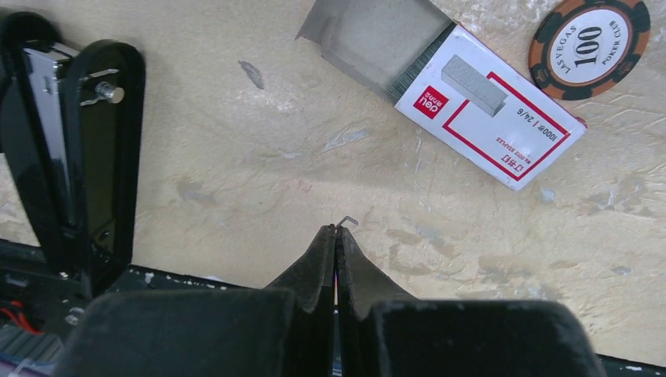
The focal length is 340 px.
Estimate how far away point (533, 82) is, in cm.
13.9
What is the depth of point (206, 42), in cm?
14.6
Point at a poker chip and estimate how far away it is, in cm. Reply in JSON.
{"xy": [593, 33], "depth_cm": 12.5}
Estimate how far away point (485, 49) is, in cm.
12.1
